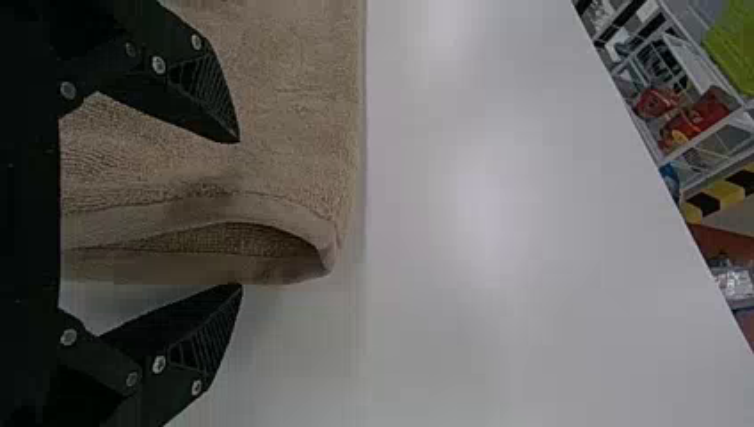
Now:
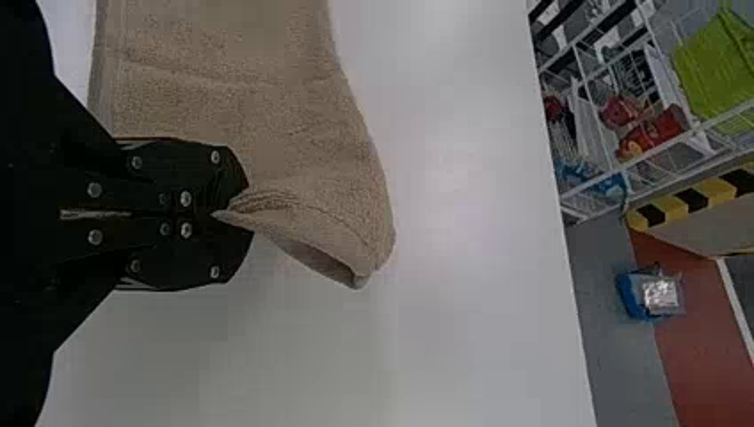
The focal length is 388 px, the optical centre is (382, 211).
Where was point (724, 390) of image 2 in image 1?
out of view
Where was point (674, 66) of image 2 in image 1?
[706, 47]
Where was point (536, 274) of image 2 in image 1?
[672, 272]
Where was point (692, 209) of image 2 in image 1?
[748, 192]
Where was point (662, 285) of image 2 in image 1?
[733, 276]
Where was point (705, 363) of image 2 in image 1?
out of view
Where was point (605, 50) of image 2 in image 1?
[618, 47]
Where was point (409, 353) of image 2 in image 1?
[578, 377]
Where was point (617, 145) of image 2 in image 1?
[659, 136]
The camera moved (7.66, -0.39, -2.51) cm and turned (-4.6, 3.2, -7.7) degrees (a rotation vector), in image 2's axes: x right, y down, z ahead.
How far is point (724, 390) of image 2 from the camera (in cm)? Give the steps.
Match in image 1: out of view, so can't triangulate
Depth ≈ 198.0 cm
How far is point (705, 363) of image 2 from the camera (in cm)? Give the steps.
Match in image 1: out of view, so can't triangulate
Depth ≈ 198.9 cm
